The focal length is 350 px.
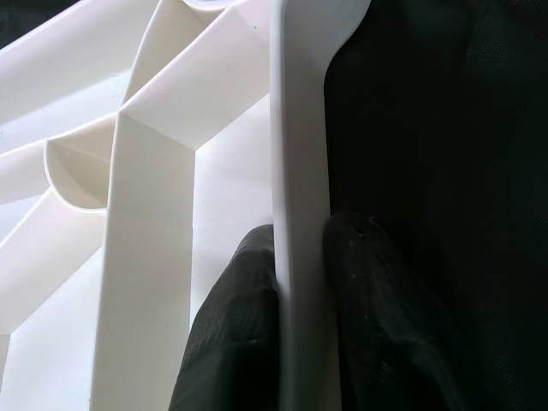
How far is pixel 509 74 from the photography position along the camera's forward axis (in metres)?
0.10

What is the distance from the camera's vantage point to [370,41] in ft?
0.39

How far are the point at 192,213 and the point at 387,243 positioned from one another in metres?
0.09

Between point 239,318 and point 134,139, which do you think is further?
point 134,139

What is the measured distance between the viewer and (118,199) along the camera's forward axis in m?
0.12

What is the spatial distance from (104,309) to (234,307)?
5.8 centimetres

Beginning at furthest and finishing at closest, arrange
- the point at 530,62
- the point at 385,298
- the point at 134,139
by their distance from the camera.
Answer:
the point at 134,139, the point at 530,62, the point at 385,298

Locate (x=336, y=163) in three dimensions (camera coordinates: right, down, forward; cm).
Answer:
(1.9, -1.4, 11.1)

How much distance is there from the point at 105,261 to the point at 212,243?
4.1 cm

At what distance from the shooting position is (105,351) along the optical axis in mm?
97

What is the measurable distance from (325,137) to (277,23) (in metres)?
0.04

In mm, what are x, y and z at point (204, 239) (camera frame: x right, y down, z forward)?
(-29, 13, 139)

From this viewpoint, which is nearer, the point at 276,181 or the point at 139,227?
the point at 276,181

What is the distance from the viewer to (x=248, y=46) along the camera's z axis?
0.11 m

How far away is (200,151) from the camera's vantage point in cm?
15.3

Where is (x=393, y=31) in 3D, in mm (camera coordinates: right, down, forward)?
(39, -59, 116)

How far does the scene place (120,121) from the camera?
0.13 meters

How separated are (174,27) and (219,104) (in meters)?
0.04

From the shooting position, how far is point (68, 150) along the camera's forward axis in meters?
0.15

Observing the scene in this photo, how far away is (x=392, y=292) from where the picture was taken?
0.197 feet

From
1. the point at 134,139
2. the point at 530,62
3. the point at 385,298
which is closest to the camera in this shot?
the point at 385,298

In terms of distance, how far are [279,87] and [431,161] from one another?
0.05m

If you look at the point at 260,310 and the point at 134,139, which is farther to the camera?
the point at 134,139
